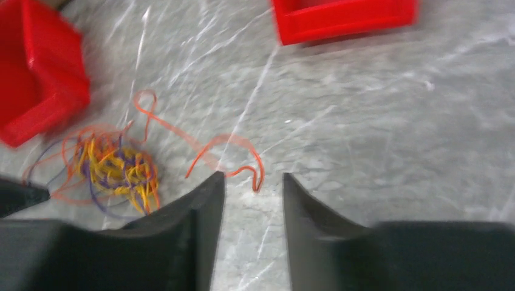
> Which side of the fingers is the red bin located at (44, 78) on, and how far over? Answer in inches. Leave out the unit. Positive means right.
-9.9
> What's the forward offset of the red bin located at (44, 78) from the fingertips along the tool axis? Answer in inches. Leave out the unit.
6.8
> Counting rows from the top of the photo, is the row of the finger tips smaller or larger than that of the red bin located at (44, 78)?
larger
